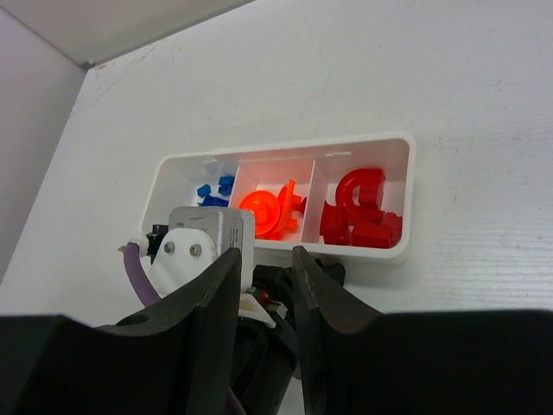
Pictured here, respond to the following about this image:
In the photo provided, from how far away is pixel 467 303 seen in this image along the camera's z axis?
0.813ft

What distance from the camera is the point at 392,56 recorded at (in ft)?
1.174

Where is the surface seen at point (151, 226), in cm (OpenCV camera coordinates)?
(-14.2, 1.8, 38.2)

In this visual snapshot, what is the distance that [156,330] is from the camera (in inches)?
2.51

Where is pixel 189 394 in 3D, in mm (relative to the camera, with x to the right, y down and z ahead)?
(-17, 36, 66)

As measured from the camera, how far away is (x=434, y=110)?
314 millimetres

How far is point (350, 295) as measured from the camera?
0.092m

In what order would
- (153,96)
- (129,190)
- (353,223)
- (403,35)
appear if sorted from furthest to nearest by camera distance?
(153,96) → (129,190) → (403,35) → (353,223)

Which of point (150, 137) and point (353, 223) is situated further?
point (150, 137)

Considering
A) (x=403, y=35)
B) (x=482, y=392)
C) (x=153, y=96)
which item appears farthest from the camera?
(x=153, y=96)

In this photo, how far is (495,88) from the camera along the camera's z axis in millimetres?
292

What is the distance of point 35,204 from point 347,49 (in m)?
0.630

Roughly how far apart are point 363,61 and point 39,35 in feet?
2.447

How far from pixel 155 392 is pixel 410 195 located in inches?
8.37

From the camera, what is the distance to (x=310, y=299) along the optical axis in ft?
0.285

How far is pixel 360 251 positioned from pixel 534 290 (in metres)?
0.121

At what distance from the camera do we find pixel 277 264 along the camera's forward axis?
1.108 ft

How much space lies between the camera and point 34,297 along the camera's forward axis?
53.7 cm

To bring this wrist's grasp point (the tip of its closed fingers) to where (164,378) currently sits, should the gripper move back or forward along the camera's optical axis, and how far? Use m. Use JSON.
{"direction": "back", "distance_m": 0.094}

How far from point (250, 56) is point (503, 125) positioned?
336 millimetres

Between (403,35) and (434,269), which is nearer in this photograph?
(434,269)

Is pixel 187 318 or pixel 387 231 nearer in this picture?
pixel 187 318

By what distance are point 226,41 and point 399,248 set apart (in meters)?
0.442

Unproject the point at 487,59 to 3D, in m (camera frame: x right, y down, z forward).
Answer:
(0.189, -0.136, 0.305)

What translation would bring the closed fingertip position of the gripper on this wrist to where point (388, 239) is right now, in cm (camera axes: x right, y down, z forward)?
(9.2, 0.4, 11.9)

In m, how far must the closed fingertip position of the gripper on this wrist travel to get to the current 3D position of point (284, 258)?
0.187

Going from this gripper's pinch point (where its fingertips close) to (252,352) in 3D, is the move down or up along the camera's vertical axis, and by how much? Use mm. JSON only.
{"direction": "down", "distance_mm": 58}
